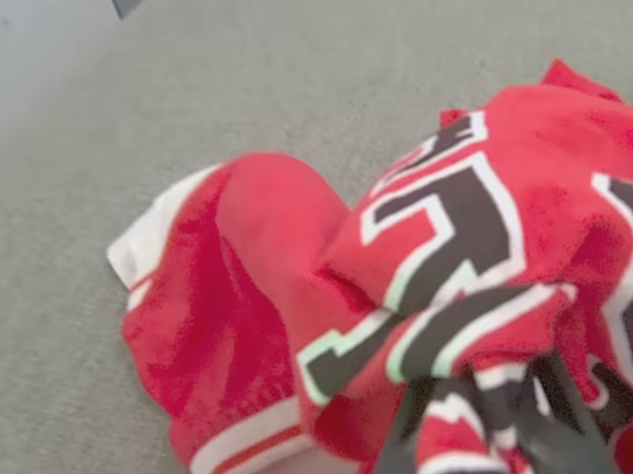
How far is point x=23, y=233 from where the picture was taken?
1: 13.9 centimetres 2: 6.8 centimetres 3: 58.3 centimetres 4: 28.5 centimetres
4

Tell me the distance from the camera to point x=436, y=99.
1: 6.1 centimetres 2: 28.7 centimetres 3: 2.8 centimetres 4: 13.3 centimetres
2

What's the z-distance of point x=172, y=399 from the camera?
1: 21.9 centimetres 2: 4.6 centimetres 3: 10.1 centimetres 4: 47.6 centimetres
1

distance from camera to point x=28, y=300?
1: 17.6 centimetres 2: 26.3 centimetres
2

How far is point x=27, y=291 from point x=172, y=399?
1: 2.8 centimetres 2: 8.0 centimetres 3: 4.7 centimetres
2

